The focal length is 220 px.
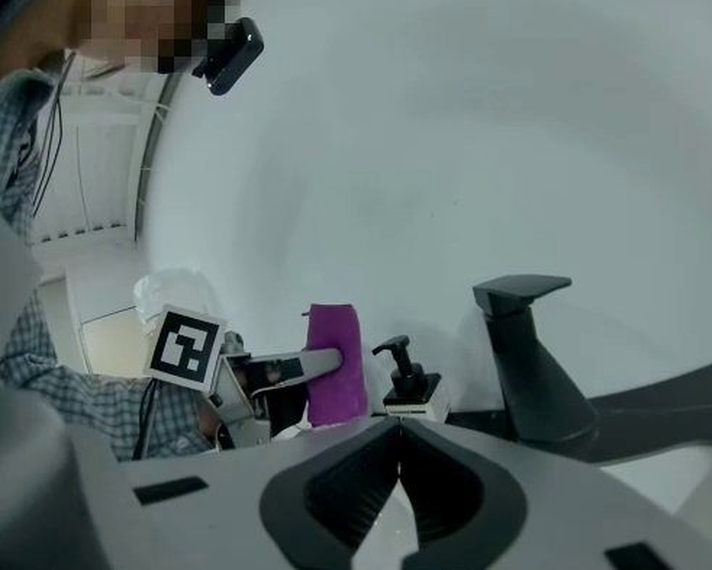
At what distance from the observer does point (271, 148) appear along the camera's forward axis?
42.2 cm

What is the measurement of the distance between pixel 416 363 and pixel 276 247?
35.3cm

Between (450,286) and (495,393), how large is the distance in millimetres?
162

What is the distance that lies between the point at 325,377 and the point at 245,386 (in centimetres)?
8.9

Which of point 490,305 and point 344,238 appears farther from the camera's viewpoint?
point 344,238

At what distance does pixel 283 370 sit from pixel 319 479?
0.559 ft

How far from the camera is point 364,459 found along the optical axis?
2.44 inches

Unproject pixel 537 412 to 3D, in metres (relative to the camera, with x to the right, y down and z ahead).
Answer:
(0.096, 0.068, 0.081)

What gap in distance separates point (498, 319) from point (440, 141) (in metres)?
0.219

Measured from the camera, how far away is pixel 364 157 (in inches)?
11.71

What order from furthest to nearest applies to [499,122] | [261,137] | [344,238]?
[261,137], [344,238], [499,122]

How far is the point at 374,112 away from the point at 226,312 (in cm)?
68.3

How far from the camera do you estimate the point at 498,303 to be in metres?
0.157

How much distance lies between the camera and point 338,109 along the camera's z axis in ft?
1.022

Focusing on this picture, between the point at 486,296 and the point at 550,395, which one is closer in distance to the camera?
the point at 550,395

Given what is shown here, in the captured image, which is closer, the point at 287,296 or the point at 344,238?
the point at 344,238

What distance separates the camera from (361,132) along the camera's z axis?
11.55 inches

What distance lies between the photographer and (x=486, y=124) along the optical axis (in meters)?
0.195

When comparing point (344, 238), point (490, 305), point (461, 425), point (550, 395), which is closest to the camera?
point (550, 395)

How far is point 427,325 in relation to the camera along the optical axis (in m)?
0.281

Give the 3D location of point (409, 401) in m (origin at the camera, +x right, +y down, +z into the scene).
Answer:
(0.066, 0.149, 0.251)

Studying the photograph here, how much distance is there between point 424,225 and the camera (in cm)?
26.2

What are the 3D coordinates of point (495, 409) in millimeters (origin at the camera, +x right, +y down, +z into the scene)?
(190, 174, 236)
